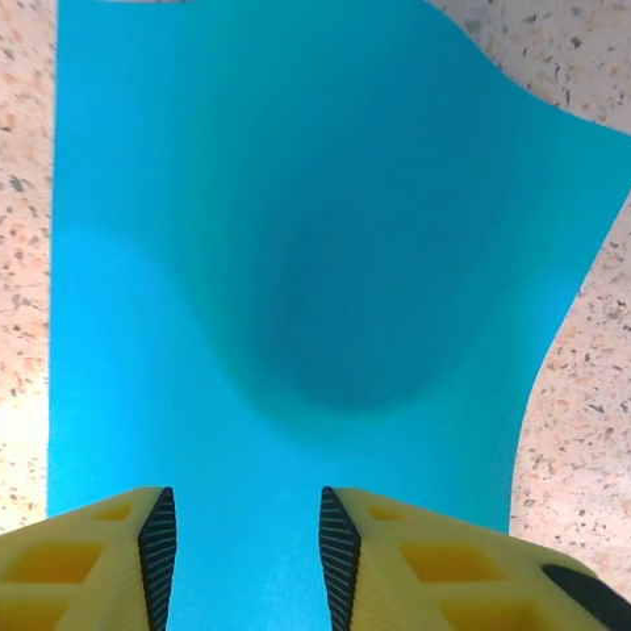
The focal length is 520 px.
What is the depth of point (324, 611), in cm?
18.8
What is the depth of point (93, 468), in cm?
17.9
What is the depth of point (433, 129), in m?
0.145
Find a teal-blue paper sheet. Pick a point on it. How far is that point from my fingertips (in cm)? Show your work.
Where the fingertips would meet: pixel (247, 511), depth ≈ 9.3 cm
Teal-blue paper sheet: pixel (326, 233), depth ≈ 15.4 cm
Forward = object depth − fingertip depth = 15.4 − 9.3 = 6.1 cm
Right of the fingertips ≈ 2.5 cm
Down from the fingertips ≈ -6.1 cm
Distance = √(forward² + right² + down²) = √(6.1² + 2.5² + (-6.1)²) = 9.0 cm
